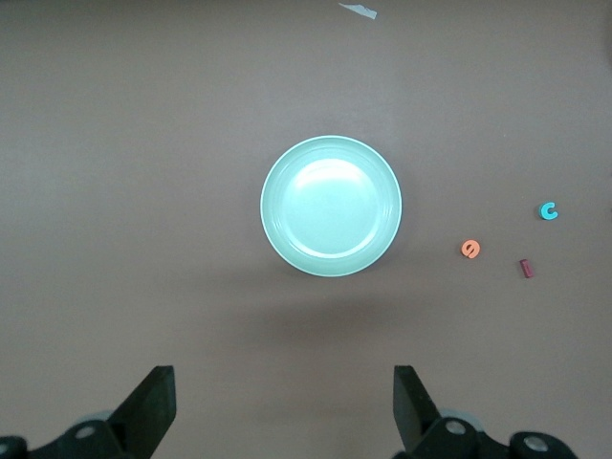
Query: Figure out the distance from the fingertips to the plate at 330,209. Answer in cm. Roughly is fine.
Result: About 39 cm straight-line.
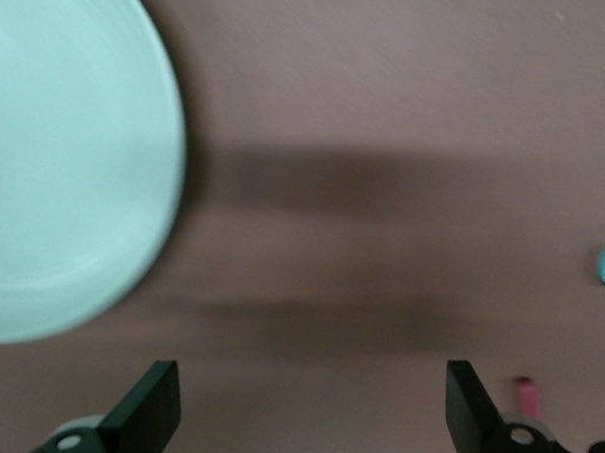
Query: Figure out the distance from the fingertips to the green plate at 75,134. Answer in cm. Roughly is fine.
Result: About 15 cm straight-line.
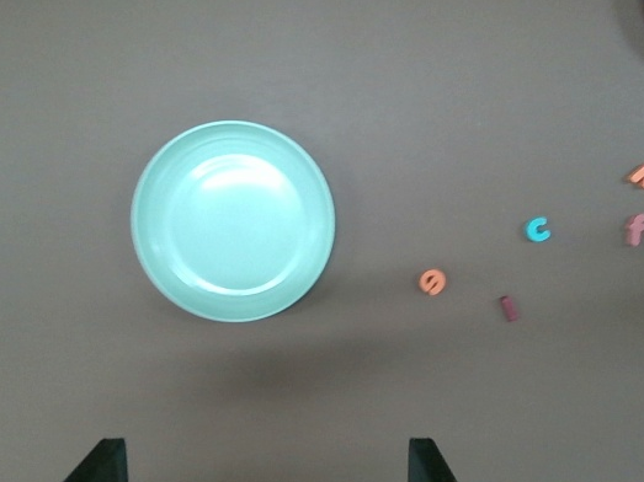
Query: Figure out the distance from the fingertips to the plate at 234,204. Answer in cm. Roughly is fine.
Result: About 35 cm straight-line.
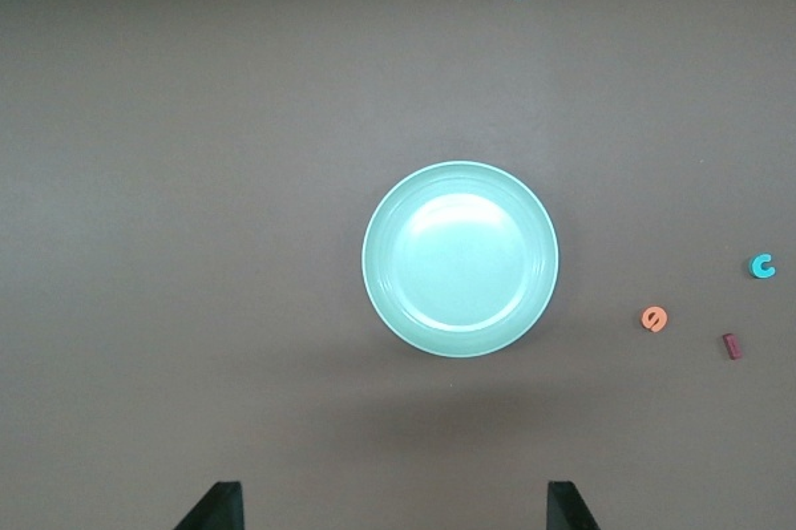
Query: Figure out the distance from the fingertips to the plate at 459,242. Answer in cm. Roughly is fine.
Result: About 39 cm straight-line.
